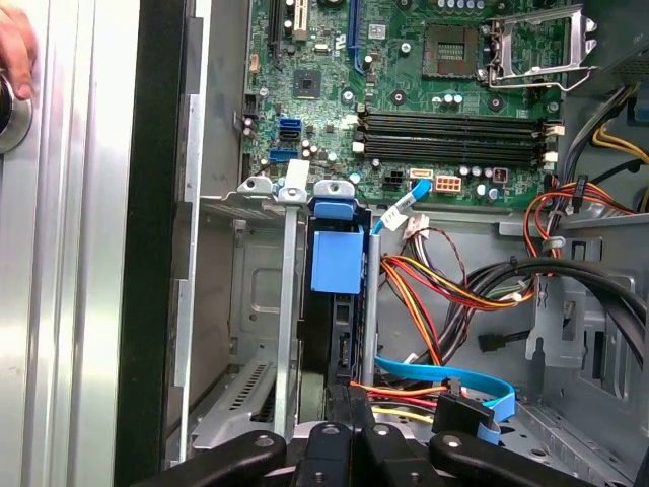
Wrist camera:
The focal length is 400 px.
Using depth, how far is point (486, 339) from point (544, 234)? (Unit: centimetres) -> 9.4 centimeters.
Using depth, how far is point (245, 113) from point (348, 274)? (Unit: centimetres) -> 18.9 centimeters.
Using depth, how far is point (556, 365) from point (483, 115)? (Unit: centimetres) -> 19.0 centimeters.
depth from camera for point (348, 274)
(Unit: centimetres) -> 17.4 centimeters.
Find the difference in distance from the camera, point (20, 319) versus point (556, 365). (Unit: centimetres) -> 7.4 centimeters.
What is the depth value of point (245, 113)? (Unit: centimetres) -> 30.7 centimeters.
